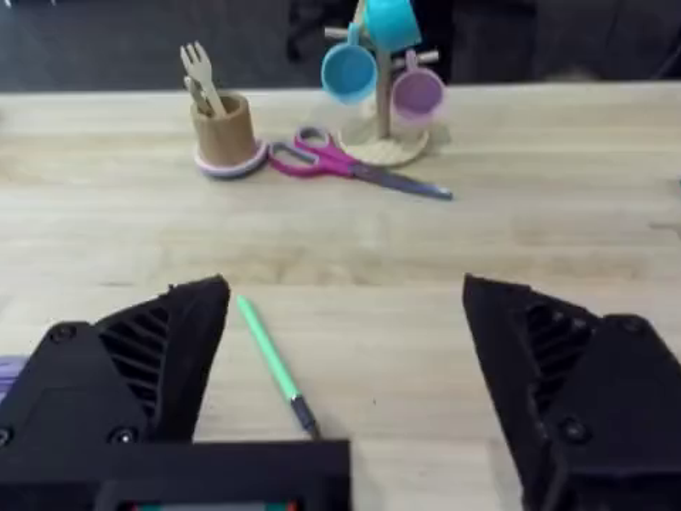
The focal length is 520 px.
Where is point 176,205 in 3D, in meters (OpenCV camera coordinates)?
(-0.168, -0.052, 0.531)

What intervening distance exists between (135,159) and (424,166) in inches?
12.65

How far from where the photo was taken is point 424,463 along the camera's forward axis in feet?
1.168

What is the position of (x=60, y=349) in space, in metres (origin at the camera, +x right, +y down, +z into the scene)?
(-0.071, 0.024, 0.131)

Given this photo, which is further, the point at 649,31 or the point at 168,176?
the point at 649,31

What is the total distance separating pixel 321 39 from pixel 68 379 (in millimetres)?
2679

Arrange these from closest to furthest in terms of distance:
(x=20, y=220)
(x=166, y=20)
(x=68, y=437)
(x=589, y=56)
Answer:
(x=68, y=437), (x=20, y=220), (x=589, y=56), (x=166, y=20)

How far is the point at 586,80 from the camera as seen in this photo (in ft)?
7.067

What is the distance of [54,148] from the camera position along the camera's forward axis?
605 millimetres

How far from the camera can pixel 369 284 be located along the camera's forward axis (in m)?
0.452

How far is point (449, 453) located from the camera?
0.359 metres

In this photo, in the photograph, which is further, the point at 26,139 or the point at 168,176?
the point at 26,139

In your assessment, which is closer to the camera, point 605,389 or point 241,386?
point 605,389

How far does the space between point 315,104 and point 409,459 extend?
0.435 meters

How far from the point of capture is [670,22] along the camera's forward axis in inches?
95.98

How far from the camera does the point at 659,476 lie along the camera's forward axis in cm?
9.8

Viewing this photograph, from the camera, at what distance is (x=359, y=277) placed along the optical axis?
458 mm

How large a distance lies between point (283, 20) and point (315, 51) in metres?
0.402

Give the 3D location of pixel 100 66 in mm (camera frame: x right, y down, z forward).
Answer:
(-1176, -928, 2528)

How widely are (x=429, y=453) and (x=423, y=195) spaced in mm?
253

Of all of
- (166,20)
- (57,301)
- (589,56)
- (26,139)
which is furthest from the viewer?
(166,20)

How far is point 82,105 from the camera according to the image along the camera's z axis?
661mm

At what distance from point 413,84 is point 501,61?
6.578 feet
